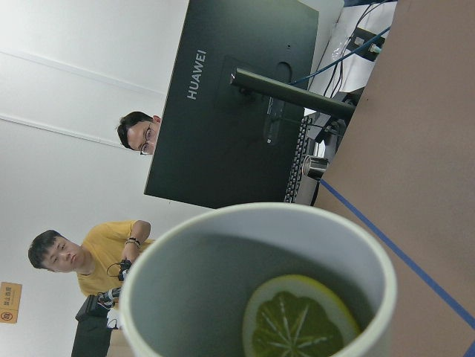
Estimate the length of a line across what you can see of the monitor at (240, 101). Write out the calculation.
Real size ≈ 32.0 cm
Endpoints: (169, 85), (302, 116)
Size in pixels = sqrt((302 - 169)^2 + (116 - 85)^2) = 137 px
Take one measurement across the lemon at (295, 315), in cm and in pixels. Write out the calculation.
Real size ≈ 4.5 cm
Endpoints: (243, 315), (352, 315)
Size in pixels = 352 - 243 = 109 px
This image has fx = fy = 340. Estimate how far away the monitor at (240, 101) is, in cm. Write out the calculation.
Distance = focal length * real size / size in pixels = 340 * 32.0 / 137 = 79.4 cm
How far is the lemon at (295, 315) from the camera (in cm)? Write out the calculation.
Distance = focal length * real size / size in pixels = 340 * 4.5 / 109 = 14.0 cm
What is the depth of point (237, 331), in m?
0.155
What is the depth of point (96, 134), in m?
2.386
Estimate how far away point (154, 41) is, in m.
2.316
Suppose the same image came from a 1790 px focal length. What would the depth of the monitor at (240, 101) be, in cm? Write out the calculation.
Distance = focal length * real size / size in pixels = 1790 * 32.0 / 137 = 418.1 cm
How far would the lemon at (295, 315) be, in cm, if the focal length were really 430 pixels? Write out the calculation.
Distance = focal length * real size / size in pixels = 430 * 4.5 / 109 = 17.8 cm
